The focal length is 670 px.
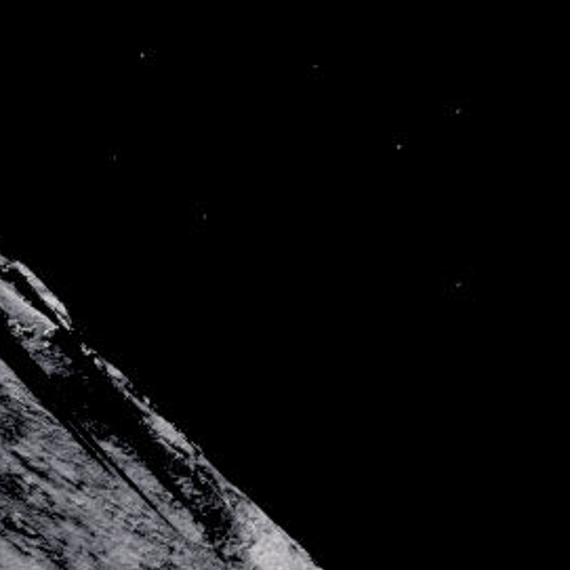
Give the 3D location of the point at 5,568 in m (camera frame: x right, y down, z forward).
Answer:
(-6.36, 6.51, 13.85)

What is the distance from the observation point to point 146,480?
189 ft

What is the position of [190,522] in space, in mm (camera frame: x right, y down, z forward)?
(-8632, 21806, 58667)

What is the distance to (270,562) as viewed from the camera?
67135 mm

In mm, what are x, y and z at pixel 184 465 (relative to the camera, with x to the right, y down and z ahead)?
(-11324, 20357, 72388)

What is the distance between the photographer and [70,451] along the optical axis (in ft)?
136

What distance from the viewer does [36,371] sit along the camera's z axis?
55817mm

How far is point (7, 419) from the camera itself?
3443 cm

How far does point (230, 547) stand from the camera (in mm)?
63227

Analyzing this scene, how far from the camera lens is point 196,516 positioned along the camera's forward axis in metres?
62.5

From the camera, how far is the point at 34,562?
1654 centimetres

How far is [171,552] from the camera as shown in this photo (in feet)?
138
